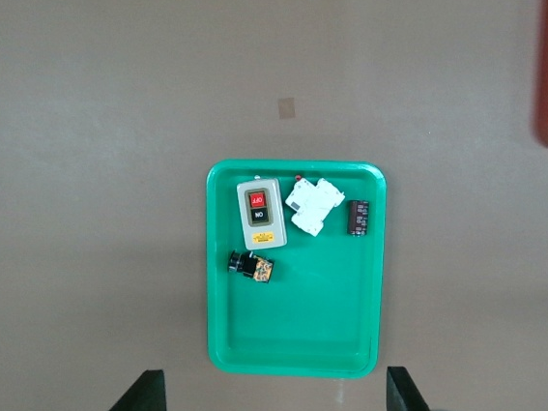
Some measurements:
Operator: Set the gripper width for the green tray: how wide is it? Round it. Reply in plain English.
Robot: Width-wise, the green tray comes in at 0.26 m.
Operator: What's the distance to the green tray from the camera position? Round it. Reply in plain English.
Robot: The camera's distance to the green tray comes out to 0.60 m.
